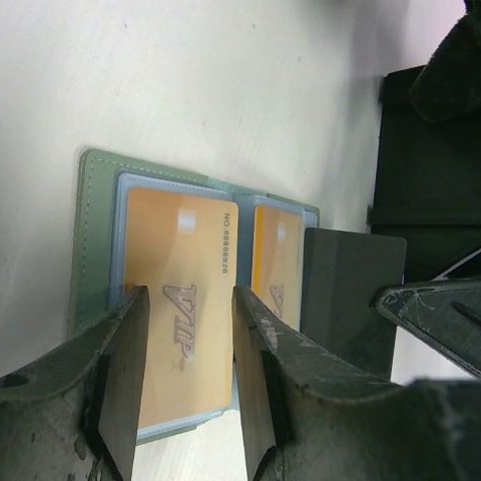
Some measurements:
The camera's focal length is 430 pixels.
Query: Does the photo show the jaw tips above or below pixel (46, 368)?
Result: above
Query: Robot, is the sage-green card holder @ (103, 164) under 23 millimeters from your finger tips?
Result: no
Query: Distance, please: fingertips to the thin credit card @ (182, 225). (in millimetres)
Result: about 30 millimeters
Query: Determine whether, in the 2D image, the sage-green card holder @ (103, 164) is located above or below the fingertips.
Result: above
